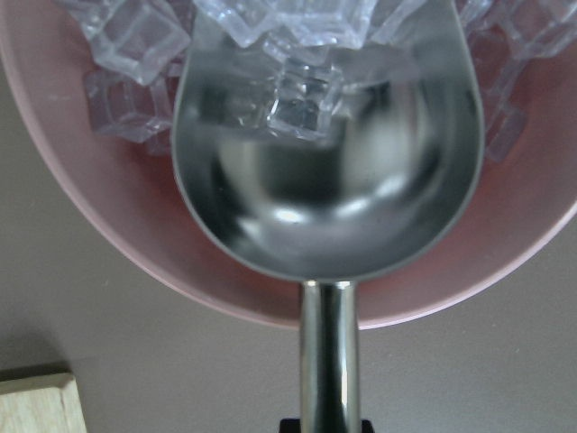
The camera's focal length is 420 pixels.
What's the z-distance of the spot at pixel (455, 316) from the camera in cm? A rough figure will do.
=> That's 24 centimeters.
Where along the depth axis is the spot at pixel (251, 27), counting from the camera in cm? A rough figure will do.
=> It's about 15 centimeters away.
Tell me how far it is between the spot at pixel (79, 45) and the spot at pixel (55, 312). Answer in cm. A rough figure will do.
=> It's about 14 centimeters.
Compute the norm of the vector from the spot at pixel (37, 133) to the spot at pixel (251, 27). Answer in cm. A rough figure will do.
=> roughly 8 centimeters
Tell me the distance between the camera and the spot at pixel (55, 312). Answer in cm. A rough figure will do.
=> I'd estimate 22 centimeters.
Between the spot at pixel (489, 198) and the spot at pixel (230, 65), which is at greater depth?
=> That would be the spot at pixel (489, 198).
